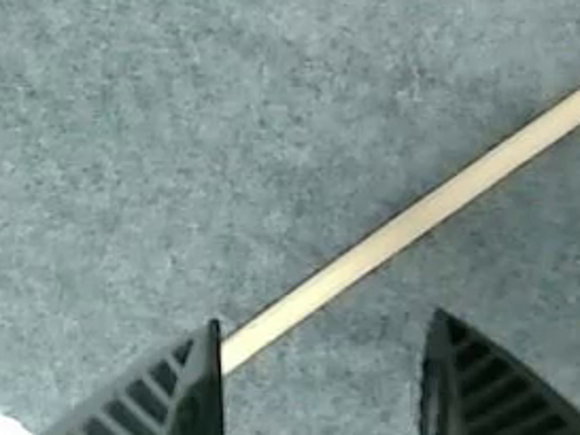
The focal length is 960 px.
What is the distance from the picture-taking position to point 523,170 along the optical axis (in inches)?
7.46

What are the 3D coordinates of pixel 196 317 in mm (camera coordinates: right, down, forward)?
(-19, 20, 191)

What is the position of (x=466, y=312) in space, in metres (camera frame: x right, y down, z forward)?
(0.035, 0.019, 0.189)

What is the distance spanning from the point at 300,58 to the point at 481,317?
2.47 inches

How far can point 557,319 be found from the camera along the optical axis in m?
0.19

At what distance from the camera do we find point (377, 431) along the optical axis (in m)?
0.19

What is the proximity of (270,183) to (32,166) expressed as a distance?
48mm

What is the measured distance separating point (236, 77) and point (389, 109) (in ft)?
0.10

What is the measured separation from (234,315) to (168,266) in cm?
1.6

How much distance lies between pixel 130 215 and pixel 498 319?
0.08 metres

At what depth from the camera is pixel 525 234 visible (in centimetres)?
18.9

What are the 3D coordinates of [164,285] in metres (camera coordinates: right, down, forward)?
(-0.025, 0.013, 0.191)

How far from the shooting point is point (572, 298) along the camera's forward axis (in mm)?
189

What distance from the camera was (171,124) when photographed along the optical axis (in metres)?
0.19

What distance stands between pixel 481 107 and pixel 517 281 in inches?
1.39

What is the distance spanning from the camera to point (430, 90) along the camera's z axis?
0.19 meters

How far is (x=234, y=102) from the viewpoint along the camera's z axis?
0.627ft

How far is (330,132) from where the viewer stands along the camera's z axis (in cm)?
19.1
